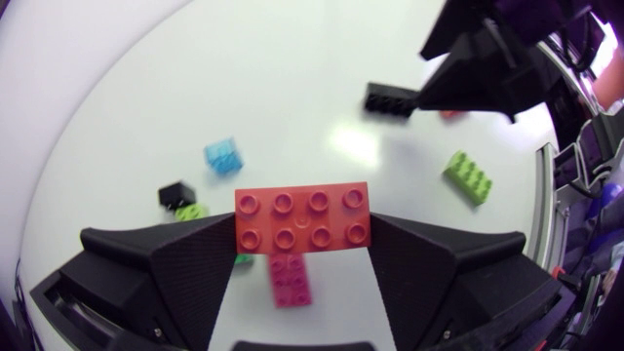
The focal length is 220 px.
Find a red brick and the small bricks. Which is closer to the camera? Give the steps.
Red brick: at (303, 216), depth ≈ 10.9 cm
Small bricks: at (223, 155), depth ≈ 20.3 cm
Depths: 10.9 < 20.3
Closer: red brick
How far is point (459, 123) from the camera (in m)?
0.24
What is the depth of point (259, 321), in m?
0.16
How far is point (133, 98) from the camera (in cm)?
29.3
